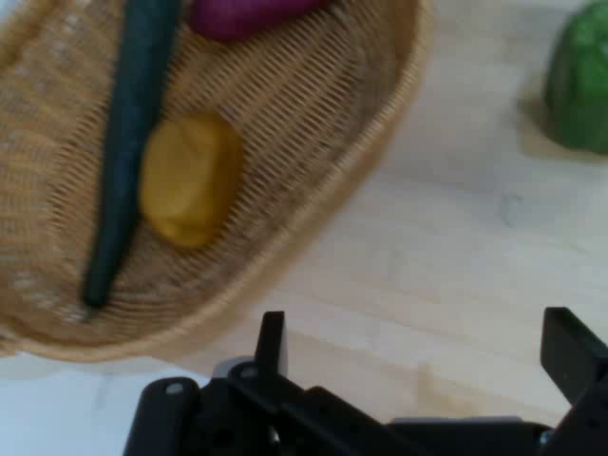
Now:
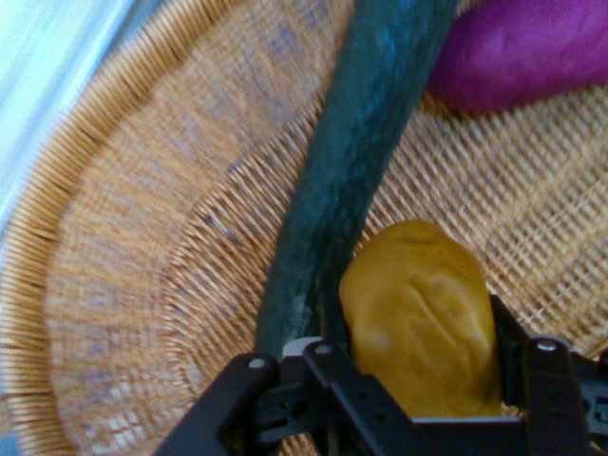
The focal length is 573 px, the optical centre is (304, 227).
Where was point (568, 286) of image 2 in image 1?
[300, 134]
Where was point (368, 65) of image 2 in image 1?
[140, 0]
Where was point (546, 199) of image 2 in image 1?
[281, 88]
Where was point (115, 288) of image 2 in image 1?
[7, 191]
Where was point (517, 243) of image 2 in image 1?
[269, 117]
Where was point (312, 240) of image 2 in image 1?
[125, 114]
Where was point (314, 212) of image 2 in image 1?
[125, 96]
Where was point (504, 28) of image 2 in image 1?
out of view
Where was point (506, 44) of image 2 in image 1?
out of view
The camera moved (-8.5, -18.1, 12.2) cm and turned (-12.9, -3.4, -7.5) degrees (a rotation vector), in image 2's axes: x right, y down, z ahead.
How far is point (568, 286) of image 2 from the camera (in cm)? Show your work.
In image 1: (300, 134)
Lens distortion: small
With the camera's turn undone = (300, 134) rotated by (12.9, 3.4, 7.5) degrees = (357, -3)
Parallax in y = -3 - 286 = -289 px
Pixels from centre = -3 - 227 = -230 px
Depth = (focal length * move down - pixels from centre * move ahead) / parallax = (573 * (-18.1) - (-230) * 12.2) / (-289) = (-10371.3 - (-2806)) / (-289) = -7565.3 / (-289) = 26.2 cm
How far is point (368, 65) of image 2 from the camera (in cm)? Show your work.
In image 1: (140, 0)
Lens distortion: small
With the camera's turn undone = (140, 0) rotated by (12.9, 3.4, 7.5) degrees = (201, -183)
Parallax in y = -183 - 65 = -248 px
Pixels from centre = -183 - 227 = -410 px
Depth = (focal length * move down - pixels from centre * move ahead) / parallax = (573 * (-18.1) - (-410) * 12.2) / (-248) = (-10371.3 - (-5002)) / (-248) = -5369.3 / (-248) = 21.7 cm
